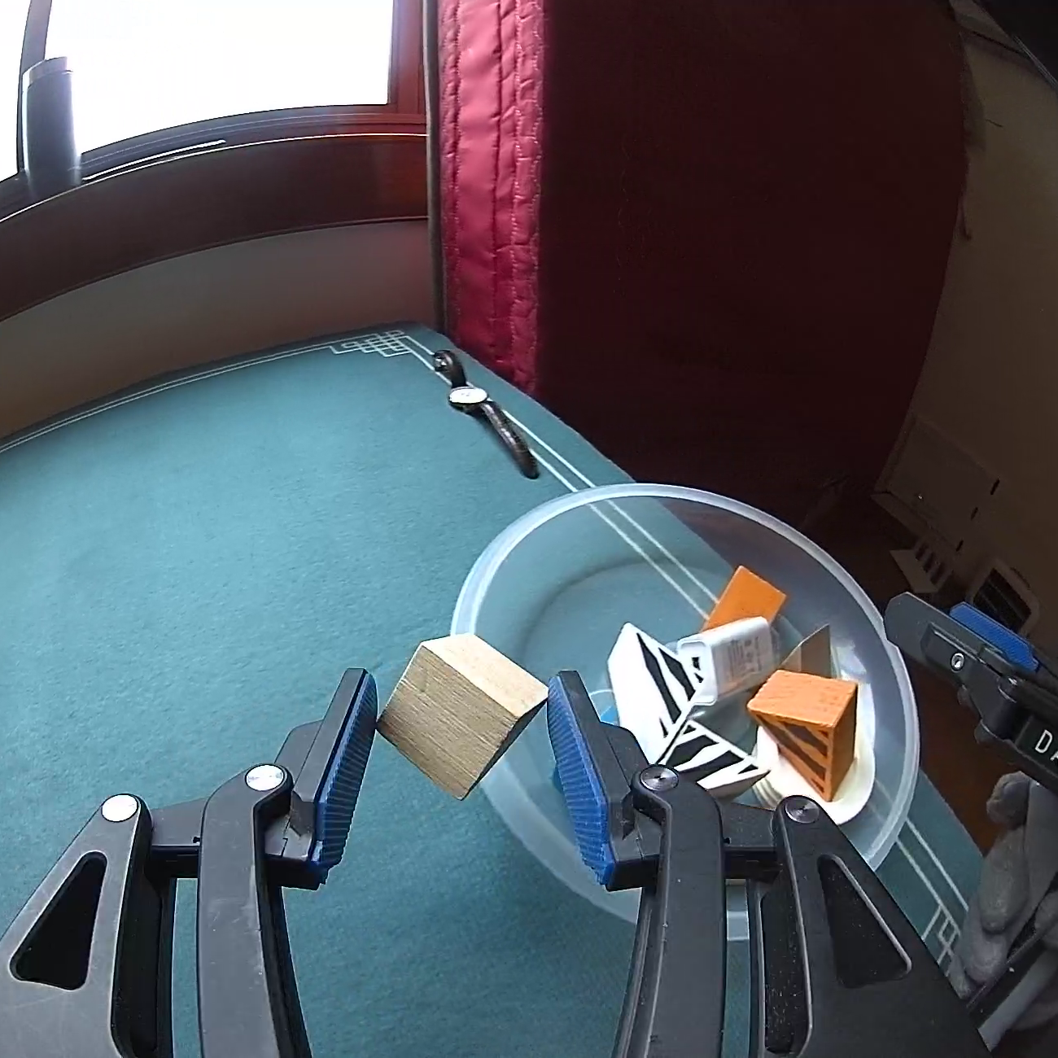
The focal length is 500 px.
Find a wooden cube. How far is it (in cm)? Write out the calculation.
Pixel: (462, 714)
Endpoints: (406, 665), (507, 749)
Size in pixels = √((507 − 406)² + (749 − 665)²) = 131 px
True size ≈ 3.2 cm
Distance = focal length × true size / size in pixels = 500 × 3.2 / 131 = 12.2 cm
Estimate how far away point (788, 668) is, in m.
0.194
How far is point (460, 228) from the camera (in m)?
0.408
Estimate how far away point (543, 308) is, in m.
0.361
